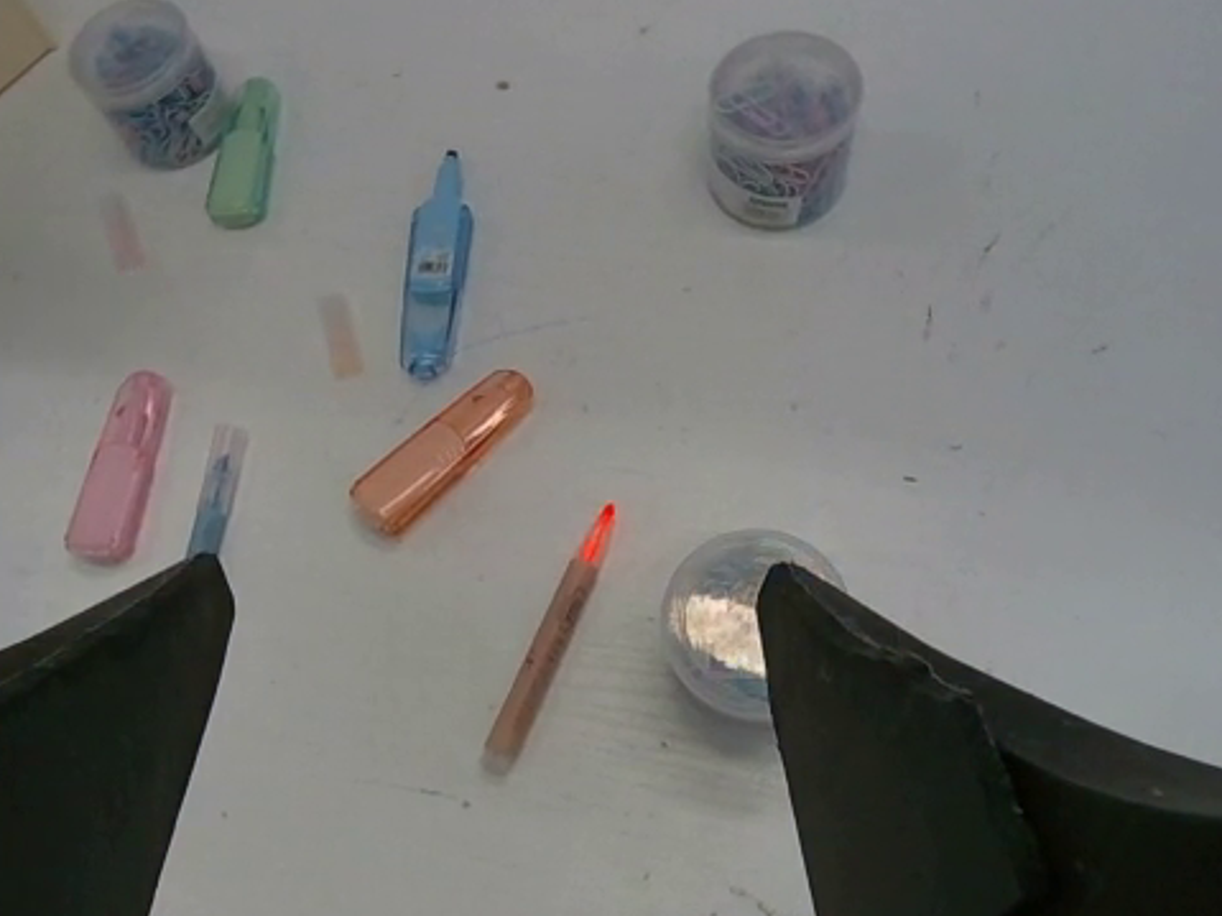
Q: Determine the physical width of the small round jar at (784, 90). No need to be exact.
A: Maybe 5 centimeters.
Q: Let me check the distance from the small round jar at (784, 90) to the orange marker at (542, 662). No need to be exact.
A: Around 24 centimeters, point to point.
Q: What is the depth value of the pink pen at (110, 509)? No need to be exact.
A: Its depth is about 41 centimeters.
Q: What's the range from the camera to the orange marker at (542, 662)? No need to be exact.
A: Roughly 36 centimeters from the viewpoint.
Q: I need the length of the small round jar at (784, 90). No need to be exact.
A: I make the small round jar at (784, 90) about 8 centimeters.
